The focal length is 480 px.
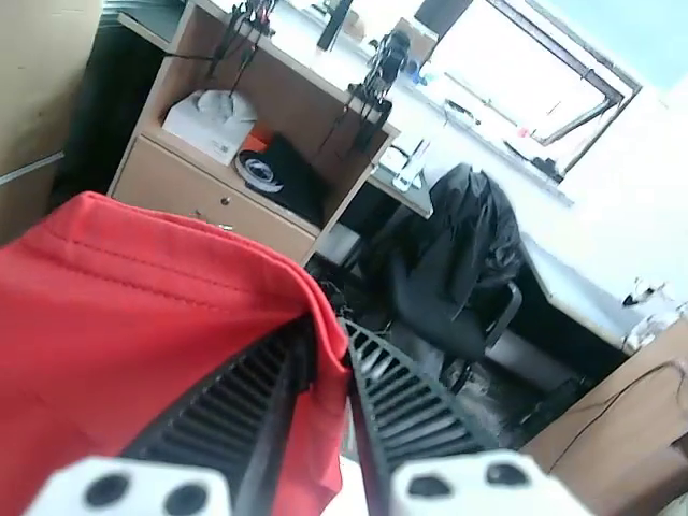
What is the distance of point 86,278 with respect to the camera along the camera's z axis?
0.139 metres

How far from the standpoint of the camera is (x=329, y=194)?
5.084 ft

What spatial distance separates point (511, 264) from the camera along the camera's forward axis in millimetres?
1866

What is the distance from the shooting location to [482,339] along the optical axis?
1.815 metres

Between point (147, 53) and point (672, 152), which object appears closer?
point (147, 53)

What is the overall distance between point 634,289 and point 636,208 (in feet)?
1.283

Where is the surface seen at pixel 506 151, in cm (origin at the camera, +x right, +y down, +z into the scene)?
(69.3, -48.9, 221.1)

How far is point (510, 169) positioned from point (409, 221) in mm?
670

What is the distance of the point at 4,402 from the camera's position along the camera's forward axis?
146 millimetres

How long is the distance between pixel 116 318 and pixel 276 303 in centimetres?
4.6

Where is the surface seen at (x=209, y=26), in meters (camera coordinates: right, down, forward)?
(-0.384, -0.614, 1.287)

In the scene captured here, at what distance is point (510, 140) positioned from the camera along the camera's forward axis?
2.264 metres

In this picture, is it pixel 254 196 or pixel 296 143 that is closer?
pixel 254 196

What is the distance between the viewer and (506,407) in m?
2.241

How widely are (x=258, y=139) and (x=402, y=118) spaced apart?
84.0 centimetres

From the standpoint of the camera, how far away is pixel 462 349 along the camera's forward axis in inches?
67.22

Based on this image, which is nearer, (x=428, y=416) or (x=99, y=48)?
(x=428, y=416)

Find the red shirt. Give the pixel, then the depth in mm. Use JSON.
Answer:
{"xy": [118, 324], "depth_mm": 140}
